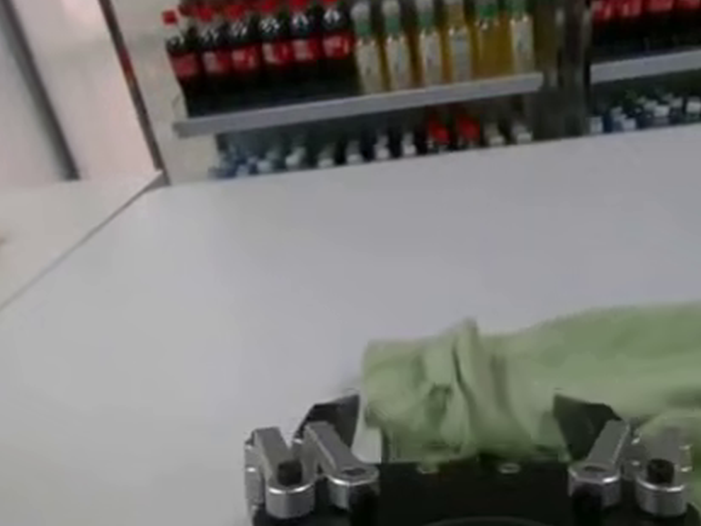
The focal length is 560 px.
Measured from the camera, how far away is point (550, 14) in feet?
3.610

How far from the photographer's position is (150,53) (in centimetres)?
126.0

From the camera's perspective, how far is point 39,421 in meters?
0.304

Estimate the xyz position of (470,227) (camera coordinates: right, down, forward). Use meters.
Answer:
(0.093, -0.027, 0.422)

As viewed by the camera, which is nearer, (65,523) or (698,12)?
(65,523)

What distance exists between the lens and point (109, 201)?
0.622m

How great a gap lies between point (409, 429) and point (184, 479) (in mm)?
99

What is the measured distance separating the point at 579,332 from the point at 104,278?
1.150 feet

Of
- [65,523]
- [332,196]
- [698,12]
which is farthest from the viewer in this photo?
[698,12]

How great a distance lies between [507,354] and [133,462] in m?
0.180

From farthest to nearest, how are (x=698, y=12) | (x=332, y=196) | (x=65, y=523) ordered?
1. (x=698, y=12)
2. (x=332, y=196)
3. (x=65, y=523)

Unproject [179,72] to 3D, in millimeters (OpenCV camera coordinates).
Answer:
(-357, -405, 1253)

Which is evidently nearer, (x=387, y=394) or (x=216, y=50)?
(x=387, y=394)

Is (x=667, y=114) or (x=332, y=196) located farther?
(x=667, y=114)

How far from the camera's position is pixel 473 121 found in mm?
1318

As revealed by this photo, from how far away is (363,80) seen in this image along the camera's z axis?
48.28 inches

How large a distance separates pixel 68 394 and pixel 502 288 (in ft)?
0.829

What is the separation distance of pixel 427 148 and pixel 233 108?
44.0 centimetres

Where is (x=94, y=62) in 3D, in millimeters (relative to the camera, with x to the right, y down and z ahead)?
(-783, -622, 1859)

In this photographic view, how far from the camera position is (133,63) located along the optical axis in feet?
4.082

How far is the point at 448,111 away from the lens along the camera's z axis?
1.359m

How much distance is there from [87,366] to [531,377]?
252 mm

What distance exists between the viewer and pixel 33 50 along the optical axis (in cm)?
183.6
